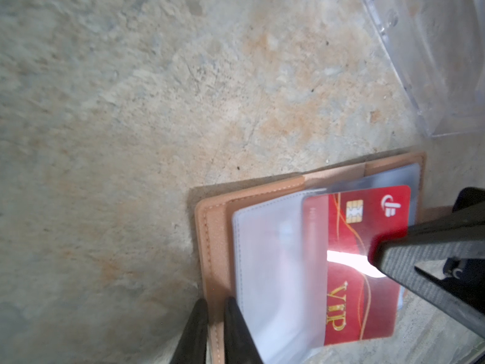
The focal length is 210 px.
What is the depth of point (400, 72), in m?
0.12
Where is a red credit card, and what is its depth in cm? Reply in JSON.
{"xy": [348, 218], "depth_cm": 11.5}
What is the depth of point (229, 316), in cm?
7.9
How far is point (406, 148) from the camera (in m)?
0.14
